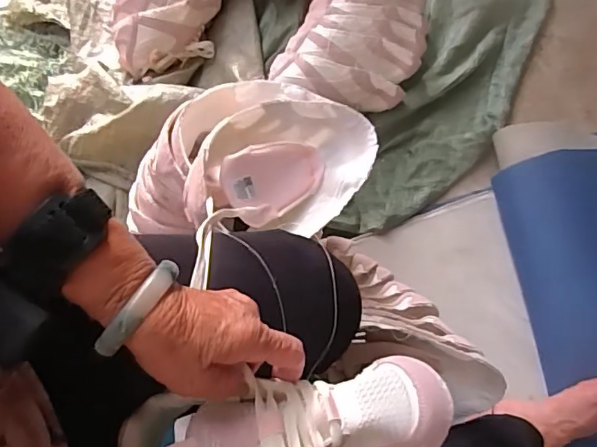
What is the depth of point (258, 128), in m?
0.546
